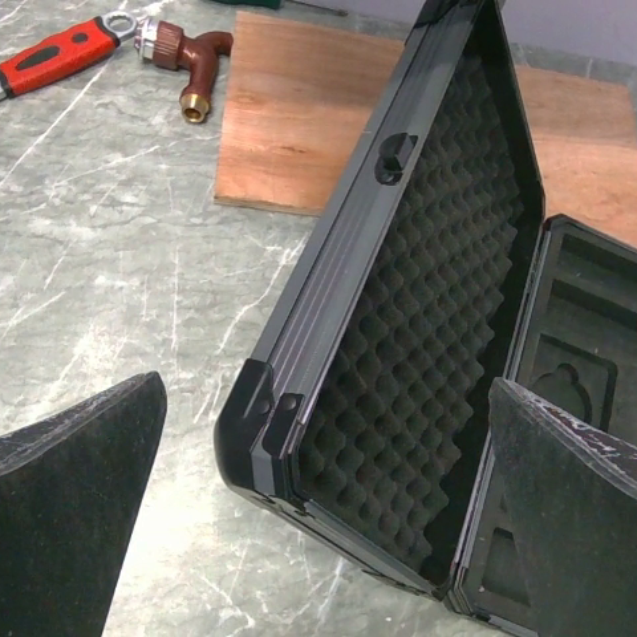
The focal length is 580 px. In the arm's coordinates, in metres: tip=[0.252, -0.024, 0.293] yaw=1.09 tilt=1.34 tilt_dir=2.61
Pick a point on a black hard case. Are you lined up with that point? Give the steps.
Black hard case: pixel (413, 311)
Going straight down, the gripper lands at: (287, 449)
Error right in the image ≈ 0.077 m
Error up in the image ≈ 0.102 m
Image right, in the arm's axes = (cos(yaw), sin(yaw)) = (cos(1.09), sin(1.09)) = (0.462, 0.887)
Image up, in the arm's axes = (-sin(yaw), cos(yaw)) = (-0.887, 0.462)
Move = error right · image right + error up · image up = 0.077 · (0.462, 0.887) + 0.102 · (-0.887, 0.462) = (-0.055, 0.115) m
Target = tip + move = (0.252, -0.024) + (-0.055, 0.115) = (0.197, 0.091) m
Distance to move = √((-0.055)² + 0.115²) = 0.127 m
Lined up (within 0.02 m)? 0.127 ≥ 0.02, so no
